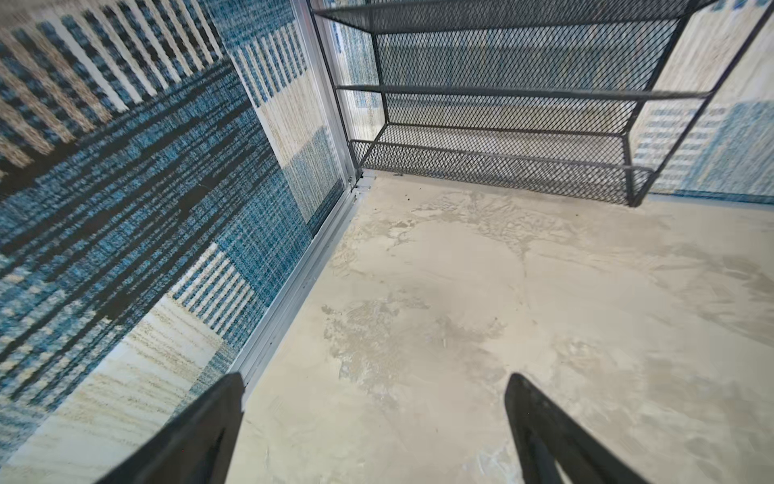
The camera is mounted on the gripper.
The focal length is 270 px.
**Question:** camera view, up or down, to get the fingers pointed at the rack at (482, 59)
**Answer:** up

**Question:** Which way is the rack at (482, 59) from the gripper, left or right?
**Answer:** right

**Question:** How far must the end effector move forward until its tips are level with the rack at (482, 59) in centimeters?
**Answer:** 34.6 centimetres

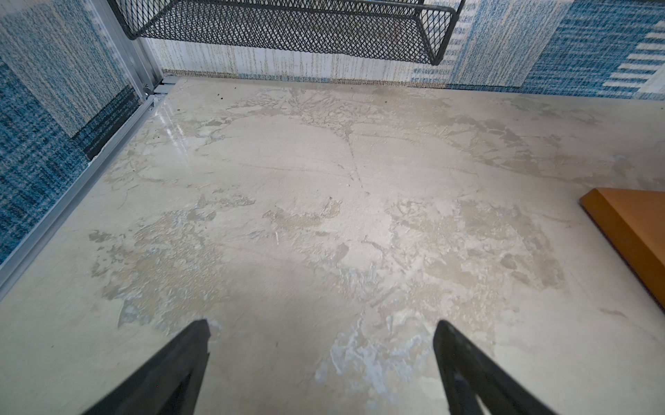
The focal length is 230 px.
**Question:** camera view, up or down, to get the fingers pointed at the rack at (379, 29)
**Answer:** up

**Question:** Which way is the rack at (379, 29) from the gripper, left or right?
**Answer:** right

**Question:** How far must the end effector move forward until its tips are level with the rack at (379, 29) in centimeters?
**Answer:** 30.2 centimetres

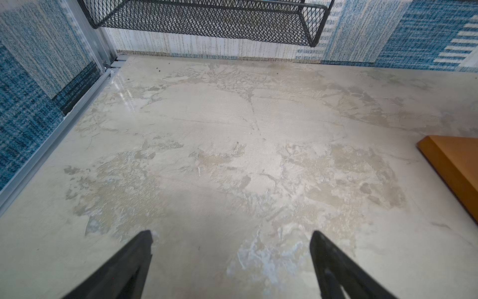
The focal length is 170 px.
**Question:** camera view, up or down, to get the fingers pointed at the rack at (272, 21)
**Answer:** up

**Question:** Which way is the rack at (272, 21) from the gripper, left or right?
**Answer:** right

**Question:** How far must the end effector move forward until its tips are level with the rack at (272, 21) in centimeters?
**Answer:** 30.4 centimetres

